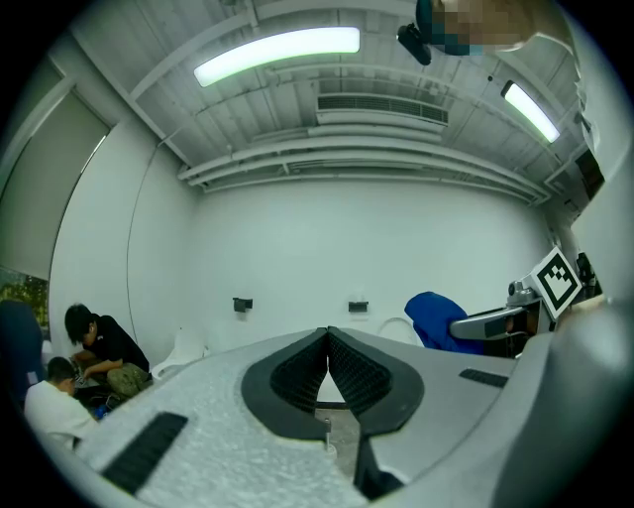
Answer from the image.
- Measured from the camera, is the point at column 347, row 116 farther than the point at column 421, row 158?
- Nope
- In this image, which is closer: the point at column 375, row 273 or the point at column 260, row 361?
- The point at column 260, row 361
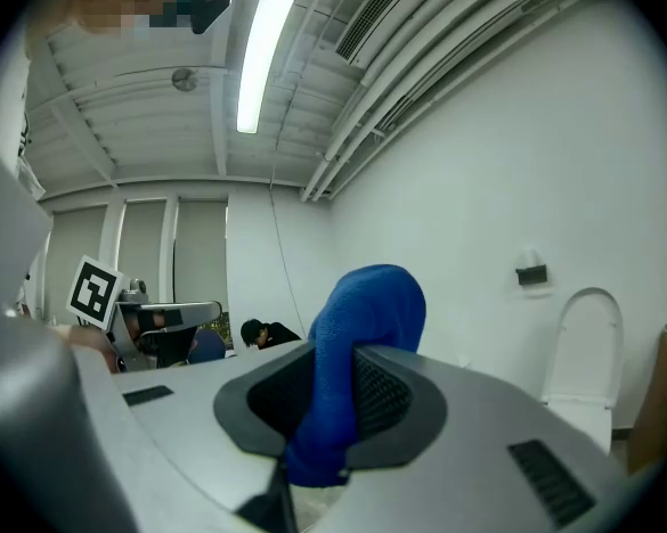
- Measured from the camera, is the point at column 247, row 285 farther than the point at column 389, row 224?
- Yep
- In this image, which is closer: the point at column 426, row 220 or the point at column 194, row 197?
- The point at column 426, row 220
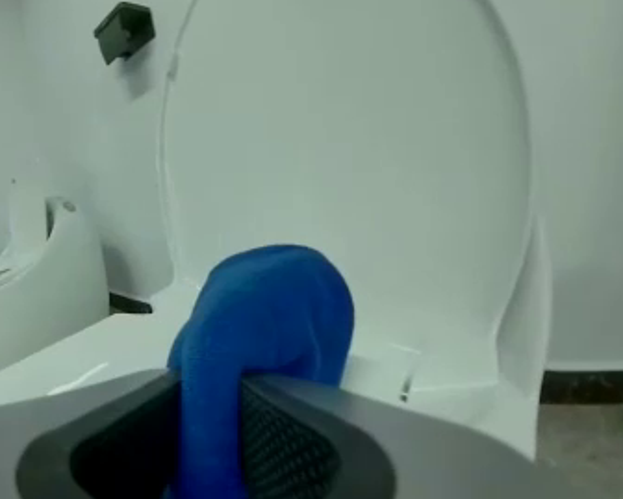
- Measured from the camera, is the point at column 230, row 123 farther than the point at column 401, row 217?
- Yep
- In this image, which is closer: the point at column 275, row 89 or the point at column 247, row 344?
- The point at column 247, row 344
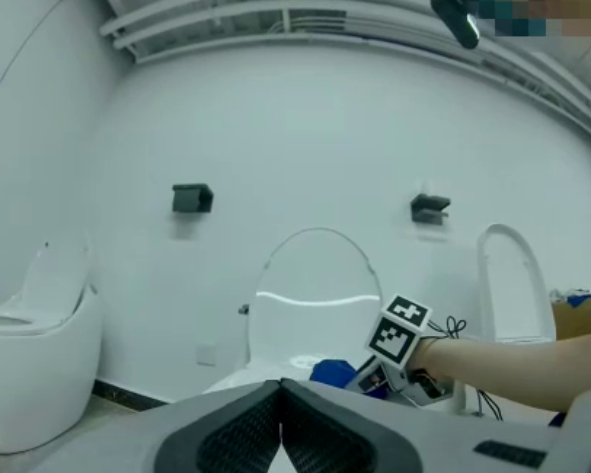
- Measured from the camera, is the point at column 322, row 339 farther than the point at column 299, row 444?
- Yep
- In this image, which is closer: the point at column 82, row 335 or the point at column 259, row 122?
- The point at column 82, row 335
